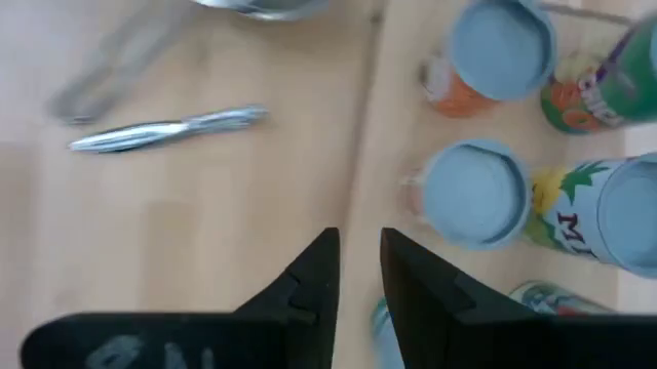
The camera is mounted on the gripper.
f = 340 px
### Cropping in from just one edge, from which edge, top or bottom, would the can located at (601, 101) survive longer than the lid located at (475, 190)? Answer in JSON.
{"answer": "bottom"}

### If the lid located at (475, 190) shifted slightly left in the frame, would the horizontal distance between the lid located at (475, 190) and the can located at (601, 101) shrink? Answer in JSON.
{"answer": "no"}

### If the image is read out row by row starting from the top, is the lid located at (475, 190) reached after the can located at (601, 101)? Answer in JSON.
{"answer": "yes"}

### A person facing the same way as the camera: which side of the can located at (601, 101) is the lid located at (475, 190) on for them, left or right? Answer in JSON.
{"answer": "left"}

